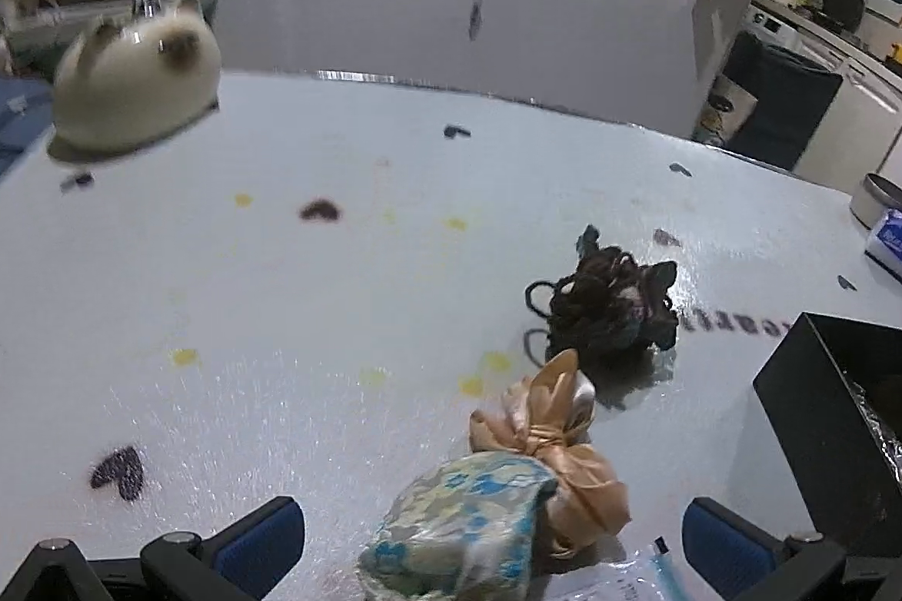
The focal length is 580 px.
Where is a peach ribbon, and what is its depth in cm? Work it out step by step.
Position in the image: (543, 420)
Edge pixels: (513, 385), (615, 533)
Size in the image = √((615 - 513)² + (533 - 385)²) = 180 px
Real size ≈ 8.7 cm
Distance from the camera = focal length · real size / size in the image = 580 · 8.7 / 180 = 28.0 cm
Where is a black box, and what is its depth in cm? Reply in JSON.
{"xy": [842, 472], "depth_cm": 28.8}
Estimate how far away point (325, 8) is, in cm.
99.1
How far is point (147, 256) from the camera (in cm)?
32.7
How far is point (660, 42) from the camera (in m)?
1.11
